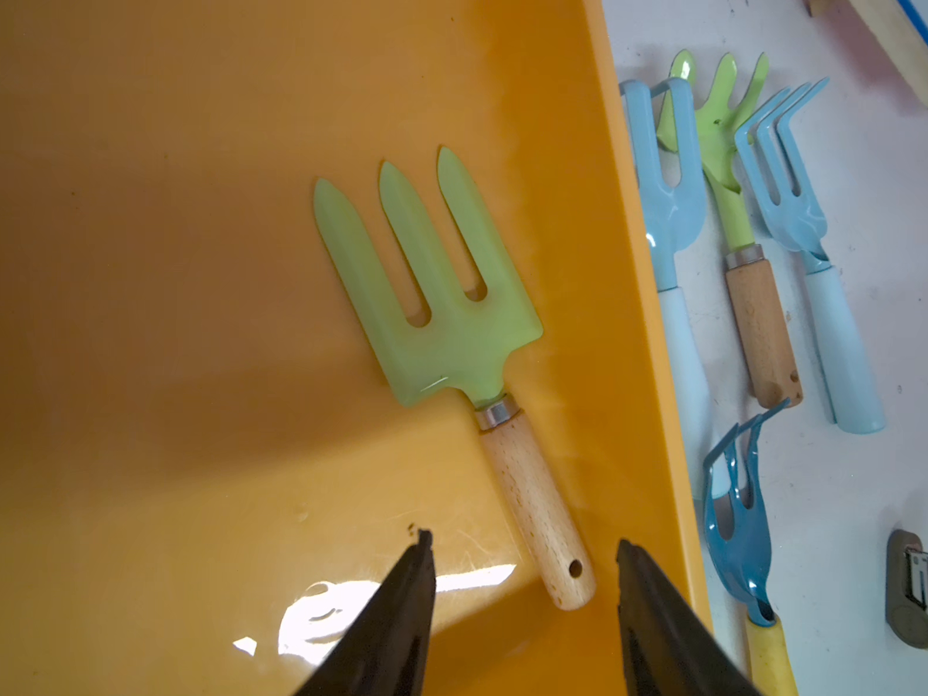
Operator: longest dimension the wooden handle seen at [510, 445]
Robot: ~3.1 inches
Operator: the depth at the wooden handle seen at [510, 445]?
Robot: ~6.4 inches
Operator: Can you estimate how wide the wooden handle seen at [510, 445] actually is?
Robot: ~0.8 inches
